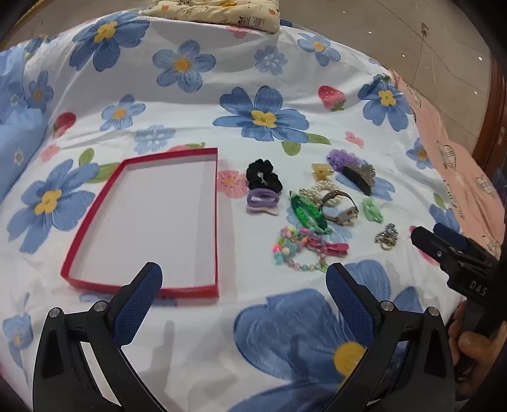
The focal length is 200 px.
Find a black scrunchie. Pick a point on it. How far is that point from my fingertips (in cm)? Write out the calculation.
Where the fingertips would meet: at (243, 259), depth ≈ 13.1 cm
Black scrunchie: at (270, 181), depth ≈ 32.5 cm
Forward = object depth − fingertip depth = 32.5 − 13.1 = 19.4 cm
Right of the fingertips ≈ 4.4 cm
Down from the fingertips ≈ -8.1 cm
Straight-line distance = √(forward² + right² + down²) = √(19.4² + 4.4² + (-8.1)²) = 21.5 cm
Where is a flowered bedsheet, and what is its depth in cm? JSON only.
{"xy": [124, 85], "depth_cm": 40.5}
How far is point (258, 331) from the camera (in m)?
0.145
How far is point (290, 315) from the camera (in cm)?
15.6
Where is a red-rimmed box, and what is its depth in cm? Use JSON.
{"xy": [155, 209], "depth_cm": 28.4}
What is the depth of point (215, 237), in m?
0.235
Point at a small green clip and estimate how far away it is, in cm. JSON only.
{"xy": [372, 213], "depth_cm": 29.1}
